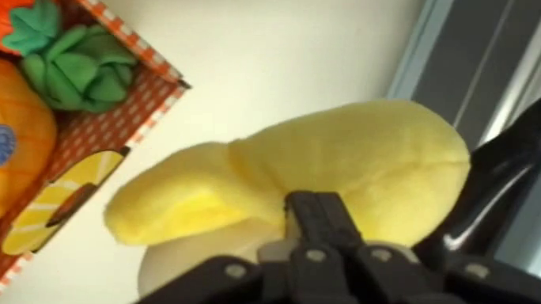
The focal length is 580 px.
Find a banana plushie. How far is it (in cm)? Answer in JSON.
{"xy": [376, 150], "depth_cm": 17.0}
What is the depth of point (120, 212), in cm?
17.9
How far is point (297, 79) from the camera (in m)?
0.410
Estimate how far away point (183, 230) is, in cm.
17.8
